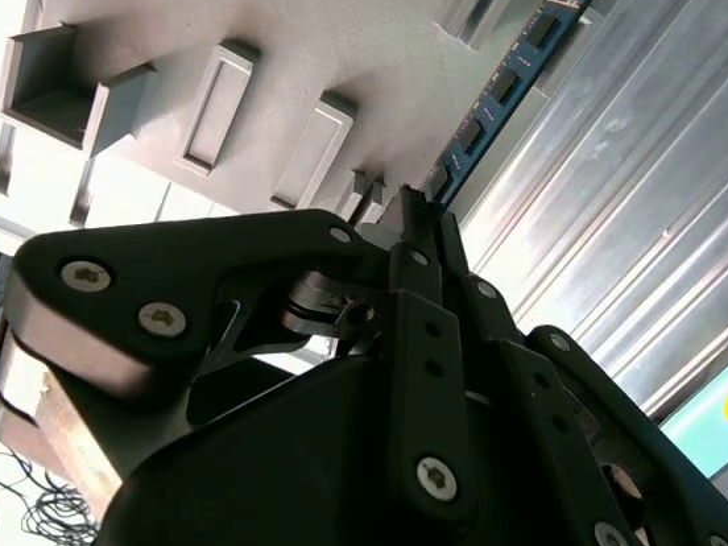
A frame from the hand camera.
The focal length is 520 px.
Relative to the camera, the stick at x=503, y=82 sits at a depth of 16.2cm.
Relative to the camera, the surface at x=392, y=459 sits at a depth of 6.7cm.
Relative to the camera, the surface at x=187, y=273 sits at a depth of 8.7cm.
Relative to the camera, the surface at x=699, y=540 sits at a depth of 8.1cm.
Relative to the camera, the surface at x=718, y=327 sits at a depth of 29.7cm.
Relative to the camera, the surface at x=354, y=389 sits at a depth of 8.4cm.
